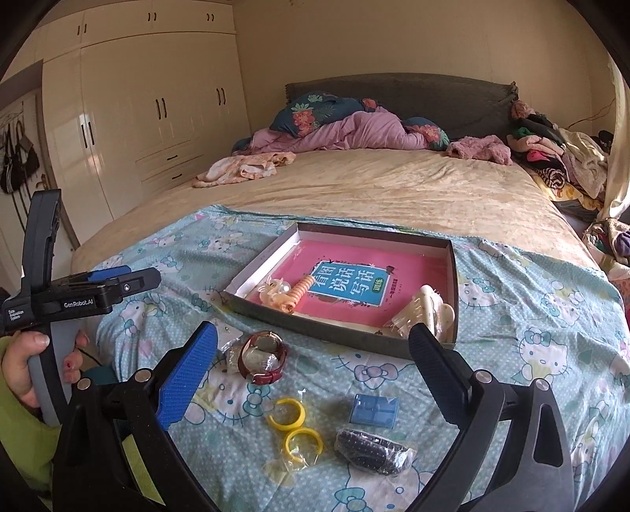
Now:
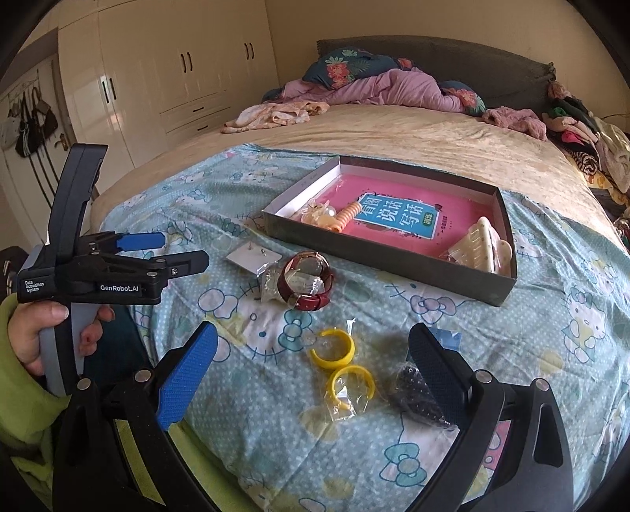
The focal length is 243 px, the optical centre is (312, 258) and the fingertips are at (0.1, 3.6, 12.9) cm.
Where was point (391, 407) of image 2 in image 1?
[339, 460]
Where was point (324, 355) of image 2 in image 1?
[280, 420]
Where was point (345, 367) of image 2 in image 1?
[297, 429]
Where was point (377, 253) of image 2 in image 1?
[325, 329]
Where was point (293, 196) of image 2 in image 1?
[252, 271]
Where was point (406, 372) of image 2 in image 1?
[343, 435]
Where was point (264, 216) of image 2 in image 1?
[227, 293]
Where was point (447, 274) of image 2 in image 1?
[389, 344]
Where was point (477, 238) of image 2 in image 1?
[418, 306]
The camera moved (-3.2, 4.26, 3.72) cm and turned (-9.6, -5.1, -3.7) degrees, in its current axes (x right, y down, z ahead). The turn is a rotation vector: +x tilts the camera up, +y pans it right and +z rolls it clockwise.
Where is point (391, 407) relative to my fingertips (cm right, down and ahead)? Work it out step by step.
Match in image 1: (339, 460)
Lens distortion: too large to triangulate
Depth: about 15.3 cm
Right of the camera: about 6.1 cm
Down from the camera: about 11.4 cm
From the fingertips = (right, down, depth) - fingertips = (6.1, 11.4, 15.3) - (0.1, 3.6, 12.9) = (6.0, 7.8, 2.4) cm
Is that point where the fingertips would close? no
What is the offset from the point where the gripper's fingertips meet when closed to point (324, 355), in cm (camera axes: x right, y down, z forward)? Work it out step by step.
Match in image 1: (280, 420)
Lens distortion: too large to triangulate
Depth: about 19.2 cm
Right of the camera: about 1.0 cm
Down from the camera: about 8.1 cm
From the fingertips = (right, down, depth) - fingertips = (1.0, 8.1, 19.2) - (0.1, 3.6, 12.9) = (0.9, 4.5, 6.3) cm
Is that point where the fingertips would close? no
